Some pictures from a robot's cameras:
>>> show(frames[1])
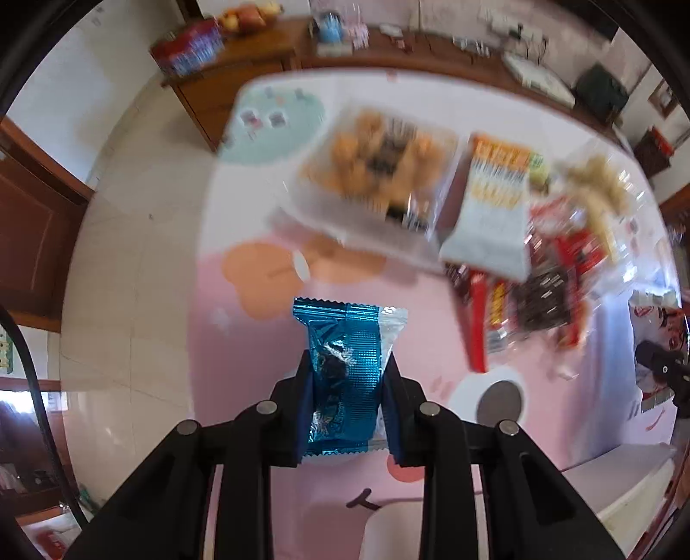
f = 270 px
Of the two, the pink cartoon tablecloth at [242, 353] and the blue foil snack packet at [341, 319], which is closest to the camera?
the blue foil snack packet

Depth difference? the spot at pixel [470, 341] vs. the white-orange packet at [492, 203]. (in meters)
0.025 meters

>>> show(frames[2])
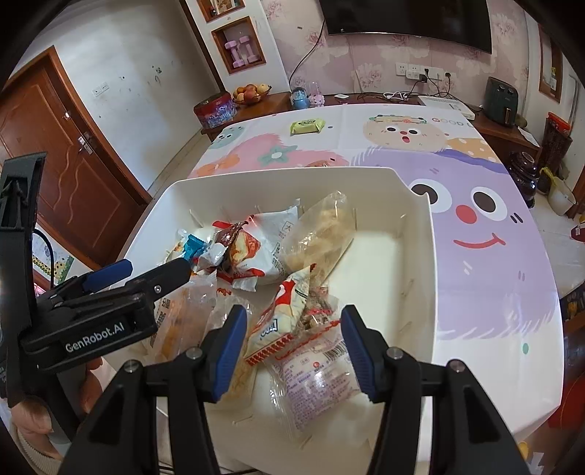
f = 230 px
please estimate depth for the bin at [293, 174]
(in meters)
0.216 meters

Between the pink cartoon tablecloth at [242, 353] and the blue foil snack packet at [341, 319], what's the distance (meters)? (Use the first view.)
0.083 meters

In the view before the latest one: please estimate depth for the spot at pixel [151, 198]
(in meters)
0.980 meters

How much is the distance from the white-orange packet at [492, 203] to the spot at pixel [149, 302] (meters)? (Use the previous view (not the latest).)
1.141 meters

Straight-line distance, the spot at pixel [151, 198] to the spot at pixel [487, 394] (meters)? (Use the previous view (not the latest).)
1.419 meters

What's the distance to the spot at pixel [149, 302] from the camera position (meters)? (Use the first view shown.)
0.863 meters

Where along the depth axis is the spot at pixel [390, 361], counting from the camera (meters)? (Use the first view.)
0.108 meters

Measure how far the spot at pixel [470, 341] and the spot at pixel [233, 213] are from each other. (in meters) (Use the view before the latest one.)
0.182 meters

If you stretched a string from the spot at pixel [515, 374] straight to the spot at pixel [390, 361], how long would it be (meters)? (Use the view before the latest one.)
0.101 meters

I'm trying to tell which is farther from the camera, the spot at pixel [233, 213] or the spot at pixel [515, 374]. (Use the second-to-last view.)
the spot at pixel [233, 213]

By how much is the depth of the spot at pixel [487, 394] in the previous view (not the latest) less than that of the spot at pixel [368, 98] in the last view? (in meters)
0.989 meters

